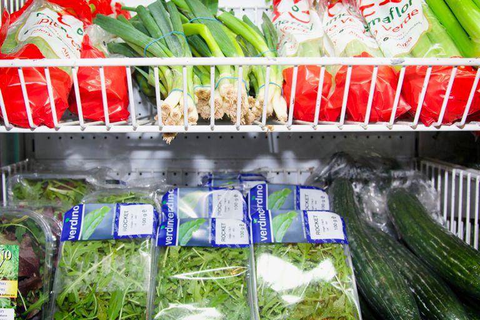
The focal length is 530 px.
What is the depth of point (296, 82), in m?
0.791
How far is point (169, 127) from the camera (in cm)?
73.6
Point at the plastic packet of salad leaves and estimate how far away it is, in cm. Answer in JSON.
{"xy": [50, 189], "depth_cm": 92.5}
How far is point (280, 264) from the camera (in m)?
0.792
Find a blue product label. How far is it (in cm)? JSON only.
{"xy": [109, 222], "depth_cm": 79.8}
